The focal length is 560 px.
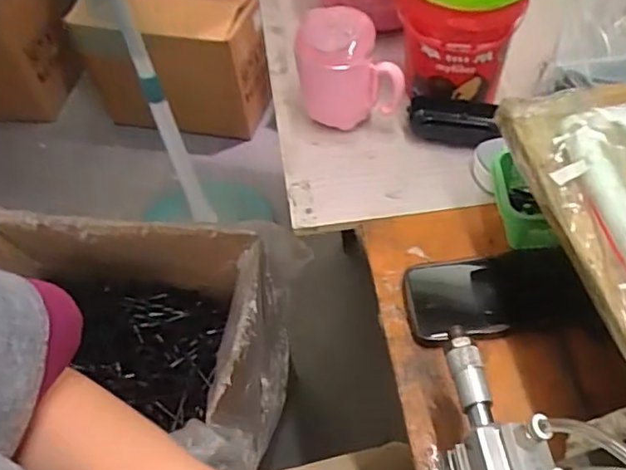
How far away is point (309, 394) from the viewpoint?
1.559m

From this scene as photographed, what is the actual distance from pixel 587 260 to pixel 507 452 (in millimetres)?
129

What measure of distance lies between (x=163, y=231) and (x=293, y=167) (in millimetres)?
391

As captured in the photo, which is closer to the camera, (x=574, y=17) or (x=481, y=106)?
(x=574, y=17)

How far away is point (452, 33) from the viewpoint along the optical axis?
1.804ft

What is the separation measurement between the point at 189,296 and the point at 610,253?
2.768 feet

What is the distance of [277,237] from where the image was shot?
93.7cm

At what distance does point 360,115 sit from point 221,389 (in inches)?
14.95

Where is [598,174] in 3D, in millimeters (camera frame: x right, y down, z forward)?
(190, -42, 353)

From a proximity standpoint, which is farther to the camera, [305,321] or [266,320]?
[305,321]

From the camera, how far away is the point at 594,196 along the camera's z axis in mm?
347

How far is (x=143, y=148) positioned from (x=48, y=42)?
1.182 ft

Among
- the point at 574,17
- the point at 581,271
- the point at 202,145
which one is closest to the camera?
the point at 581,271

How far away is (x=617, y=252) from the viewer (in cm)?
31.2

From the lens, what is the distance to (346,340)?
1.515 metres

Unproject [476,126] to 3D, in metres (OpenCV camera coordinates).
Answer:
(0.179, -0.117, 0.606)

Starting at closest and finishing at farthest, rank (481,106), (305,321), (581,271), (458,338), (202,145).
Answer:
(581,271), (458,338), (481,106), (305,321), (202,145)

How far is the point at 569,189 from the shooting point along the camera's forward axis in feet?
1.180

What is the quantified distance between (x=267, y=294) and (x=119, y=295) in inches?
12.55

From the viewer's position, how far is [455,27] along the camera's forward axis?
0.544 meters

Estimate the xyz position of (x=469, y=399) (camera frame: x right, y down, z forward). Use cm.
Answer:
(9.9, 10.5, 34.0)

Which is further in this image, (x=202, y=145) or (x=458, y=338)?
(x=202, y=145)

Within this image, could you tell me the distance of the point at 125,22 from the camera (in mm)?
1163
